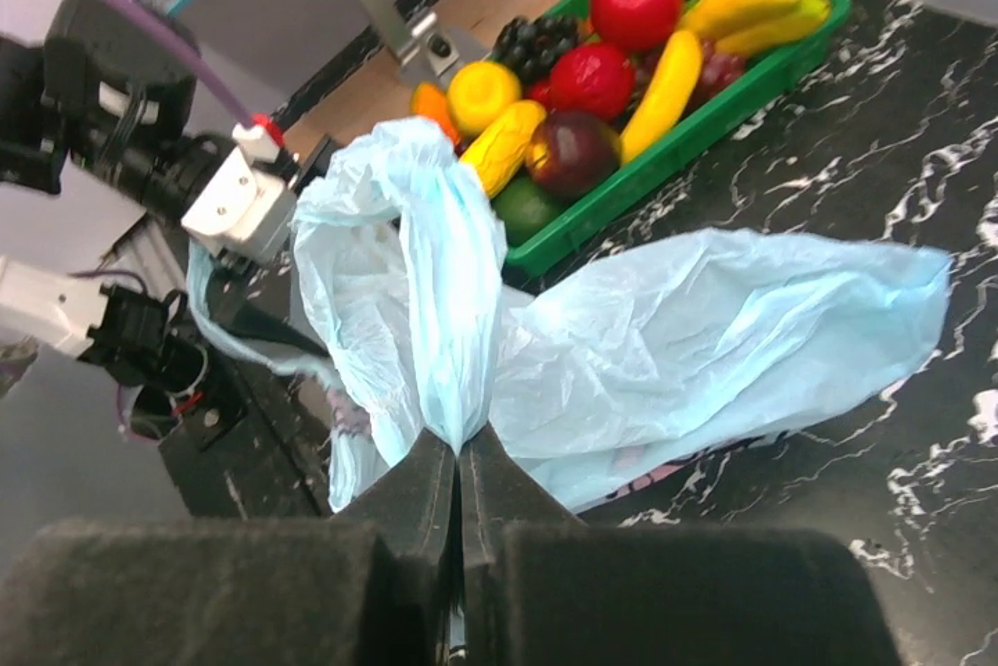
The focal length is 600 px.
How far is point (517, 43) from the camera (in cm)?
56.0
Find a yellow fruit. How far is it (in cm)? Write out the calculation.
Position in the image: (484, 90)
Endpoints: (452, 117), (506, 68)
Size in pixels = sqrt((506 - 452)^2 + (117 - 68)^2) = 73 px
Real size ≈ 6.9 cm
Distance = focal length * real size / size in pixels = 600 * 6.9 / 73 = 56.7 cm
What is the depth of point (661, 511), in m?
0.453
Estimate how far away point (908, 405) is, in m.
0.420
